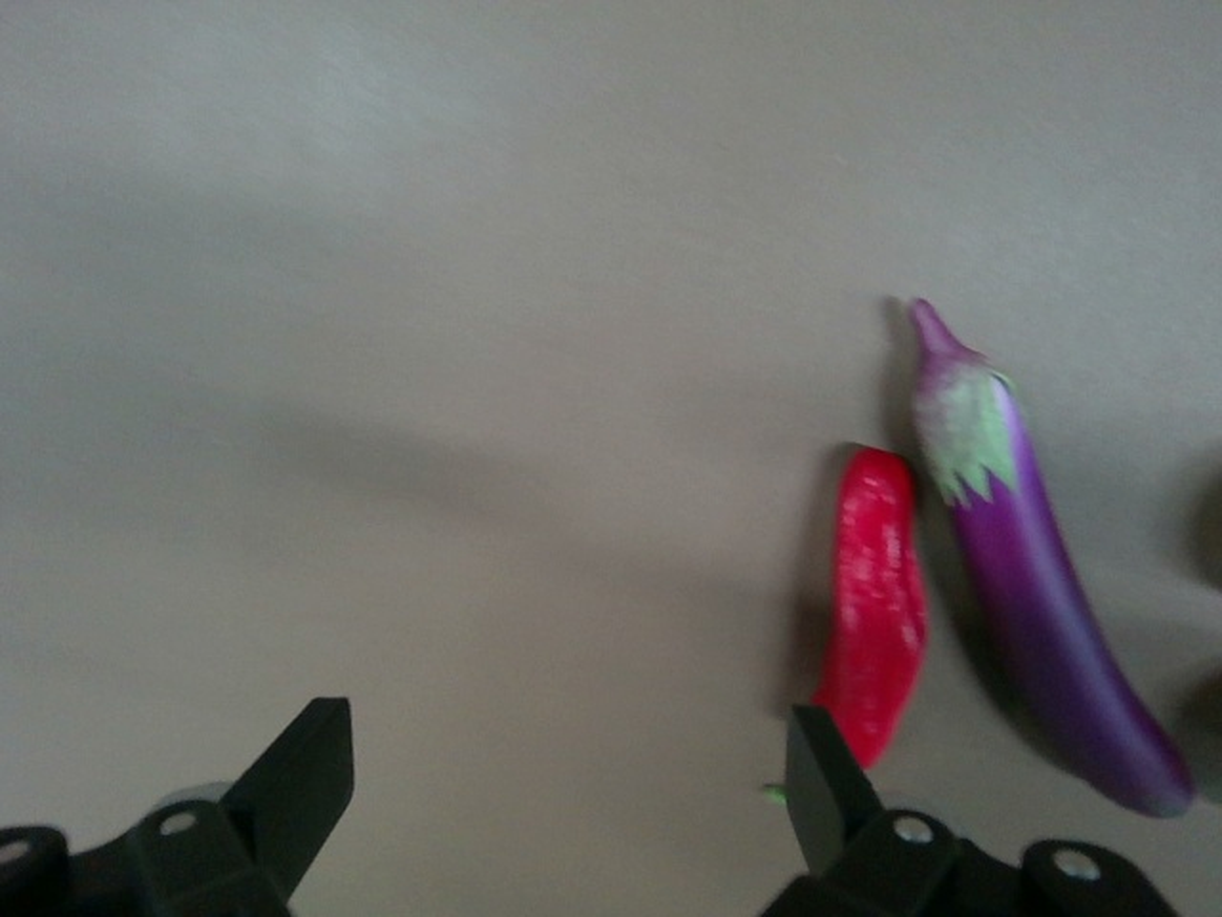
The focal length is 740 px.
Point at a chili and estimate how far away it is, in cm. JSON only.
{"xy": [875, 604], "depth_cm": 29.1}
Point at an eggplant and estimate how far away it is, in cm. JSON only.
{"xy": [1039, 593], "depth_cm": 28.4}
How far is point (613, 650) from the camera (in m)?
0.339
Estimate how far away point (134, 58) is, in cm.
28.4
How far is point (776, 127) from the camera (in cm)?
27.6
